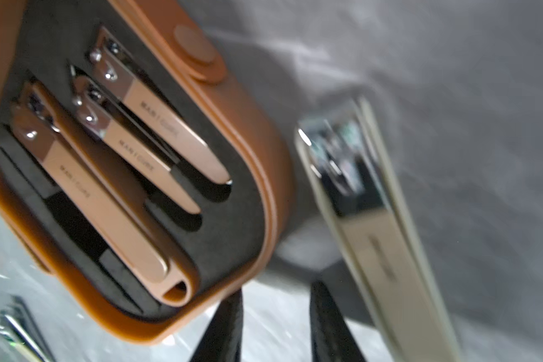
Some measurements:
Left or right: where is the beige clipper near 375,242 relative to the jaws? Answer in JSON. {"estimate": "right"}
